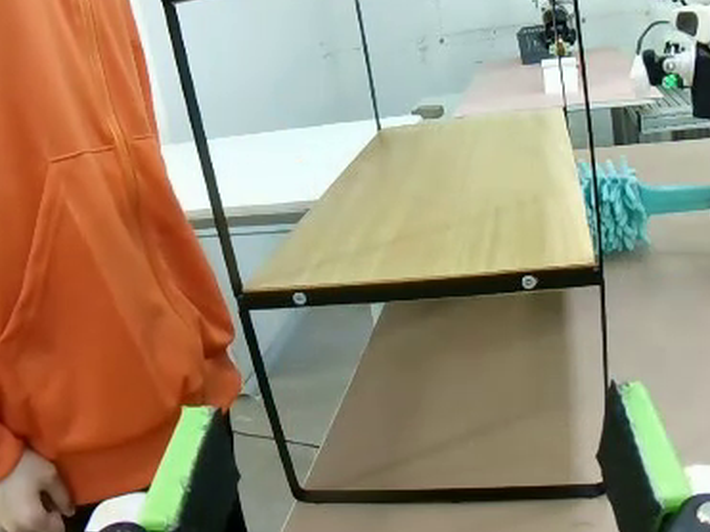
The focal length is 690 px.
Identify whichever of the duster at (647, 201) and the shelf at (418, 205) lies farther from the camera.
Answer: The duster.
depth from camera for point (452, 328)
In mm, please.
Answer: 642 mm.
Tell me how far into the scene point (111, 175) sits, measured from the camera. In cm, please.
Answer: 61.4 cm.
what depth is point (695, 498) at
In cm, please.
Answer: 9.3 cm.
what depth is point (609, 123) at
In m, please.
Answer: 2.371 m.
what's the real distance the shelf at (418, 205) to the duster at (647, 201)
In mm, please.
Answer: 343 mm.
